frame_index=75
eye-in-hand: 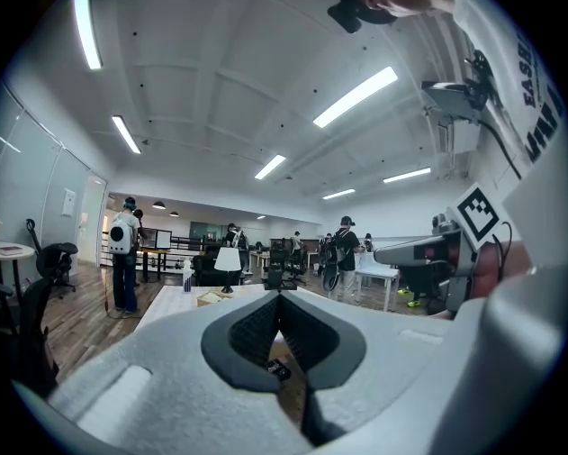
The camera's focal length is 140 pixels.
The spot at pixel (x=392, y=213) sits 392 centimeters from the camera.
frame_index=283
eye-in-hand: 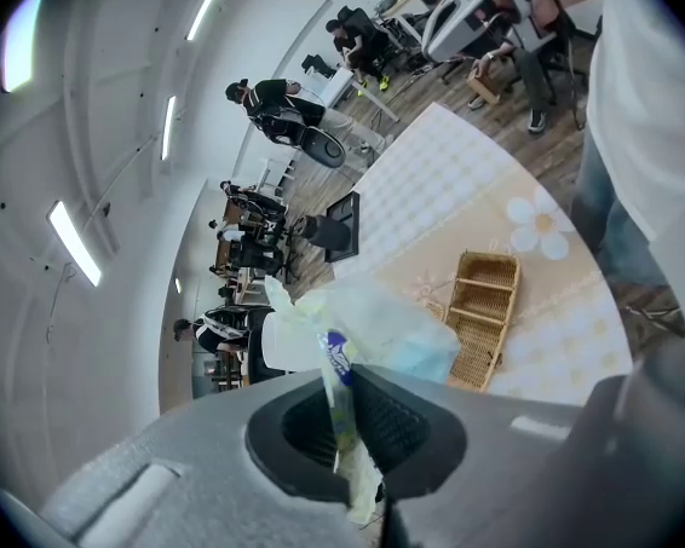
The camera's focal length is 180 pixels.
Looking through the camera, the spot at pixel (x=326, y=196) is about 279 centimeters away.
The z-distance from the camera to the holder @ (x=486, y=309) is 36 centimeters.
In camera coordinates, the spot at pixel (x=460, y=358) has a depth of 38 centimeters.
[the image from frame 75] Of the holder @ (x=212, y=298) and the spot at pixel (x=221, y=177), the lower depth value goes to the holder @ (x=212, y=298).
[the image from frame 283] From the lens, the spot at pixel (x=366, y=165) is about 197 centimeters away.
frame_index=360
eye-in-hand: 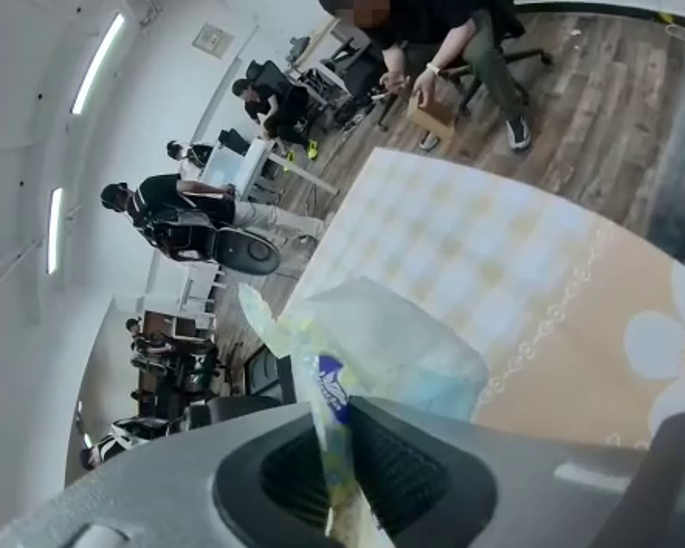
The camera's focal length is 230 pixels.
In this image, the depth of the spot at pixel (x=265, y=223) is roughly 171 centimeters.
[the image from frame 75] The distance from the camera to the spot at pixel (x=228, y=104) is 204 centimeters.
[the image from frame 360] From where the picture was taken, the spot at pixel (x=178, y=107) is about 298 centimeters away.
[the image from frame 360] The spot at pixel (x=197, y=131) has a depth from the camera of 333 centimeters.
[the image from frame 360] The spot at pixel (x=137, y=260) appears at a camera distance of 370 centimeters.
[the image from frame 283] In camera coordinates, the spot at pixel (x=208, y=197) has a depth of 435 centimeters.
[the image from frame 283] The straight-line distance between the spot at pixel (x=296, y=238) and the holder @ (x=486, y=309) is 332 centimeters.
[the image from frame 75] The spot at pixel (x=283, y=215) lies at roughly 500 centimeters from the camera.
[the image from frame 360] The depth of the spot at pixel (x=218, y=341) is 380 centimeters.
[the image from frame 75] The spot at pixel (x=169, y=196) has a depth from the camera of 303 centimeters.
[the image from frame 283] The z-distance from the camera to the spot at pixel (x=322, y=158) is 161 centimeters.
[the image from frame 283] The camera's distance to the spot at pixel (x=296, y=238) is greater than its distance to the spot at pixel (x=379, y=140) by 165 centimeters.
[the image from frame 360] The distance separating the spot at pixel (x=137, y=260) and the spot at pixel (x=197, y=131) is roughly 264 centimeters.
